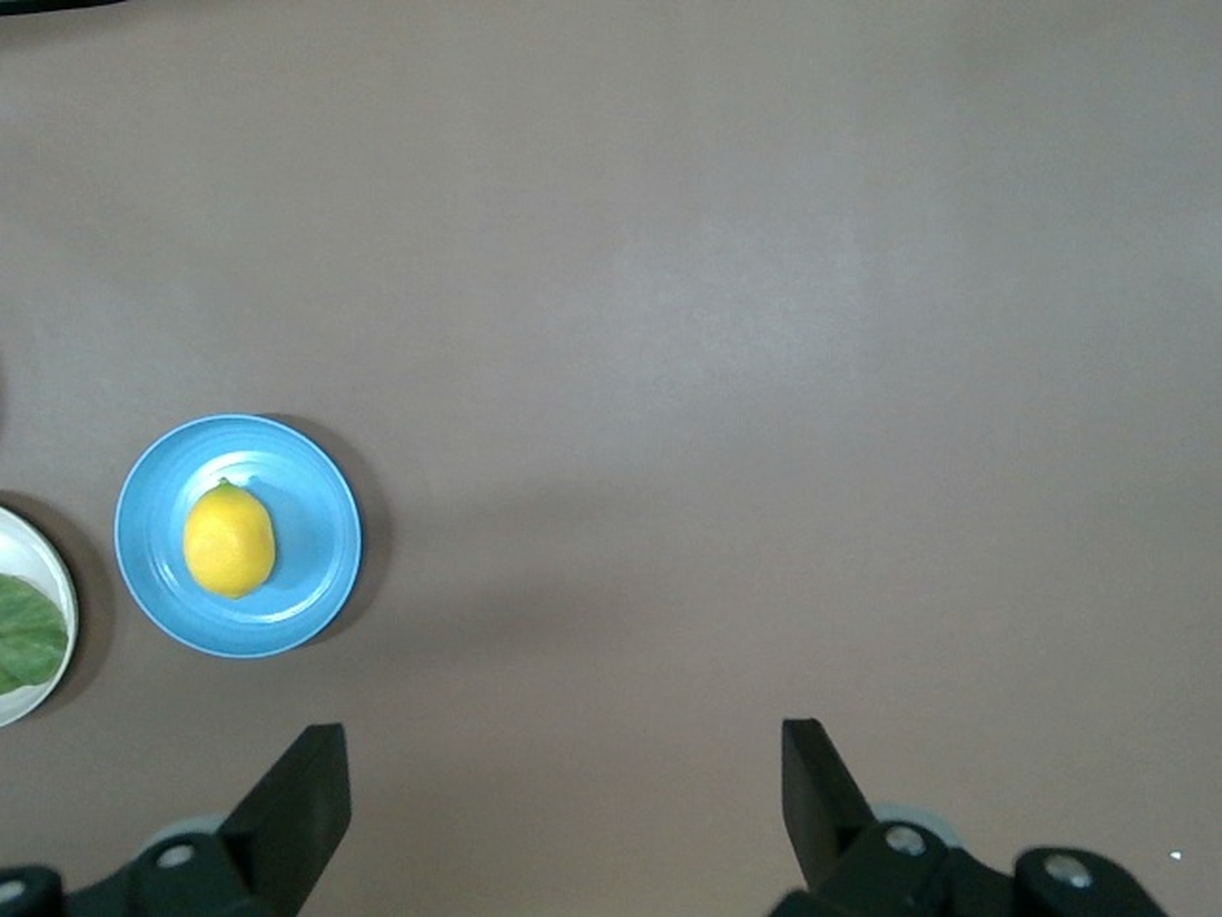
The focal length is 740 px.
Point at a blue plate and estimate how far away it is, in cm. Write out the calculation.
Pixel: (260, 453)
Edges: (115, 535), (359, 535)
Size in pixels = 359 − 115 = 244 px
Real size ≈ 19.8 cm
Depth = focal length × real size ÷ size in pixels = 740 × 19.8 ÷ 244 = 60.0 cm
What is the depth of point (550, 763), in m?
0.63
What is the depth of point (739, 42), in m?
0.58
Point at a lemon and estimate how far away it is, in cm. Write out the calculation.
Pixel: (226, 533)
Edges: (192, 506), (267, 580)
Size in pixels = √((267 − 192)² + (580 − 506)²) = 105 px
Real size ≈ 7.9 cm
Depth = focal length × real size ÷ size in pixels = 740 × 7.9 ÷ 105 = 55.7 cm
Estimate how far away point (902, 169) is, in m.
0.59
